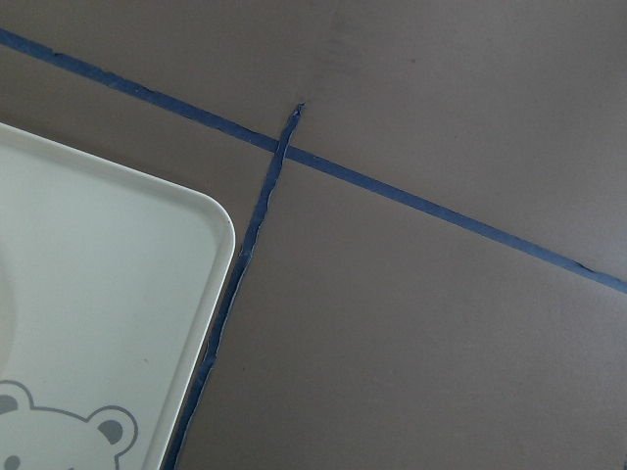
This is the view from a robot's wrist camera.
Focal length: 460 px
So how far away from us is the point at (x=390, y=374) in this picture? Maybe 36.4 centimeters.
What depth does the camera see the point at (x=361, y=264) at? 36.0 centimeters from the camera.
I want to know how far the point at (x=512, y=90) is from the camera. 40.0 centimeters, roughly.
